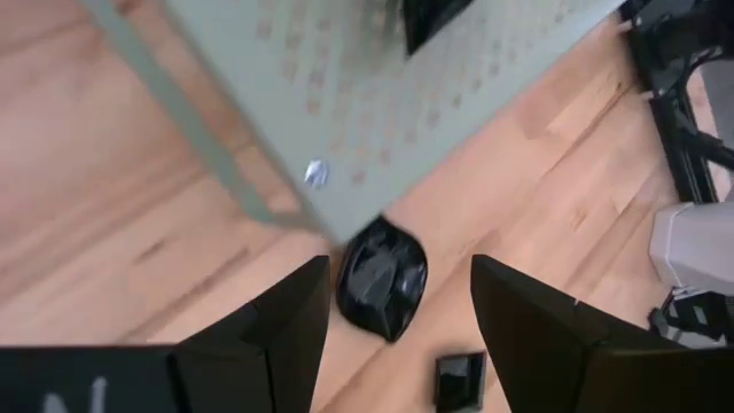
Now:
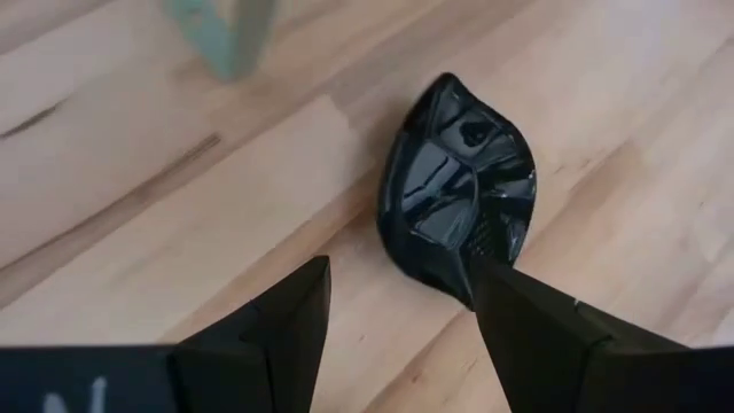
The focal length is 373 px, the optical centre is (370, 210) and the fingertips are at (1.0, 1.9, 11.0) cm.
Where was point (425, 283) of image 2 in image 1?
[362, 328]
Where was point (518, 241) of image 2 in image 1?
[418, 302]
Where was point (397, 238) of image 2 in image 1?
[347, 303]
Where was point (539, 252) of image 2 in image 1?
[435, 304]
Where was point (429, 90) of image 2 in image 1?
[367, 228]
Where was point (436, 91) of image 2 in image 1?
[371, 228]
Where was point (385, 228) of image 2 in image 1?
[341, 299]
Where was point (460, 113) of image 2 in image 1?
[386, 237]
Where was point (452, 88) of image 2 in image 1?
[379, 226]
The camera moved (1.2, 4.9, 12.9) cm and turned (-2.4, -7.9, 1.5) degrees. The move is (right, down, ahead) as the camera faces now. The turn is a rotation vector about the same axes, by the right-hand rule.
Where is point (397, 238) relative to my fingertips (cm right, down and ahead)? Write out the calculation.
Match in image 1: (347, 303)
Lens distortion: small
Without the rotation = (347, 303) rotated by (2.4, 7.9, -1.5) degrees = (401, 287)
Disparity in y = 287 - 238 = 49 px
Pixels from centre = 287 - 210 = 77 px
Depth = (focal length * move down - pixels from centre * move ahead) / disparity = (373 * 4.9 - 77 * 12.9) / 49 = (1827.7 - 993.3) / 49 = 834.4 / 49 = 17.0 cm
Right of the camera = (x - centre x) * depth / focal length = (397 - 370) * 17.0 / 373 = 1.2 cm
Down from the camera = (y - centre y) * depth / focal length = (238 - 210) * 17.0 / 373 = 1.3 cm
From the fingertips = (right, down, depth) - fingertips = (1.2, 1.3, 17.0) - (1.0, 1.9, 11.0) = (0.2, -0.6, 6.0) cm
Between the fingers? no
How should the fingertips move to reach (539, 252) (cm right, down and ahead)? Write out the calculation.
Match in image 1: (435, 304)
Lens distortion: small
Without the rotation = (435, 304) rotated by (2.4, 7.9, -1.5) degrees = (491, 288)
Disparity in x = 491 - 539 = -48 px
Pixels from centre = 491 - 370 = 121 px
Depth = (focal length * move right - pixels from centre * move ahead) / disparity = (373 * 1.2 - 121 * 12.9) / (-48) = (447.6 - 1560.9) / (-48) = -1113.3 / (-48) = 23.2 cm
Right of the camera = (x - centre x) * depth / focal length = (539 - 370) * 23.2 / 373 = 10.5 cm
Down from the camera = (y - centre y) * depth / focal length = (252 - 210) * 23.2 / 373 = 2.6 cm
From the fingertips = (right, down, depth) - fingertips = (10.5, 2.6, 23.2) - (1.0, 1.9, 11.0) = (9.5, 0.7, 12.2) cm
Between the fingers? no
